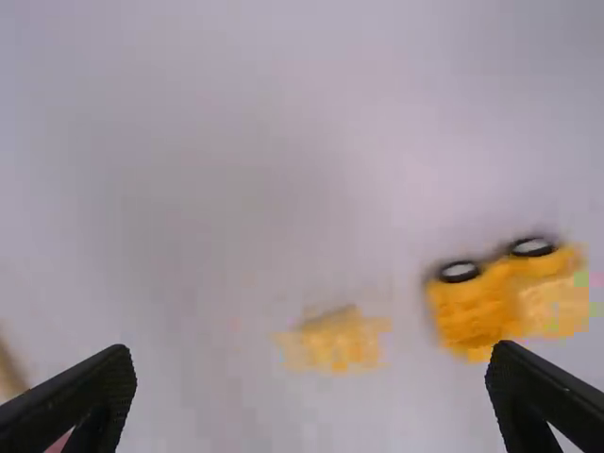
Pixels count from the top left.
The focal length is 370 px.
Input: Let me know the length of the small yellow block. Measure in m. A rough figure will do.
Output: 0.08 m
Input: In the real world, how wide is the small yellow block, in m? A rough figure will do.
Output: 0.05 m
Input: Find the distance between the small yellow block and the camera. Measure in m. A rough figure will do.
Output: 0.24 m
